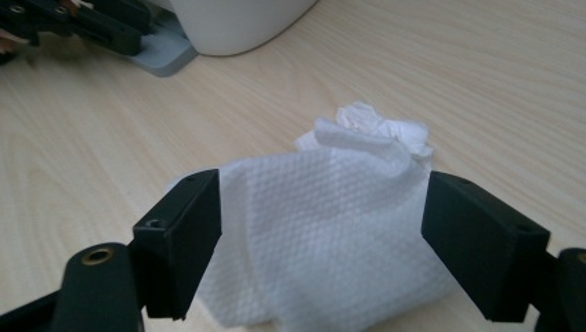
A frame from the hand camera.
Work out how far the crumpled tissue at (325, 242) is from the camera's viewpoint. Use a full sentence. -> Measured from the camera, the crumpled tissue at (325, 242) is 13.1cm away.
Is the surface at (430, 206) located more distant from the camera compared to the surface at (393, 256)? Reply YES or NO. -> NO
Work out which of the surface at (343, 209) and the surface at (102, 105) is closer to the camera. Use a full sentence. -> Of the two, the surface at (343, 209) and the surface at (102, 105), the one nearest the camera is the surface at (343, 209).
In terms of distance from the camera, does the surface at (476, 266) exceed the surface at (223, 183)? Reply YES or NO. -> NO
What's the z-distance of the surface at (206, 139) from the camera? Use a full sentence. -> The surface at (206, 139) sits 20.1cm from the camera.
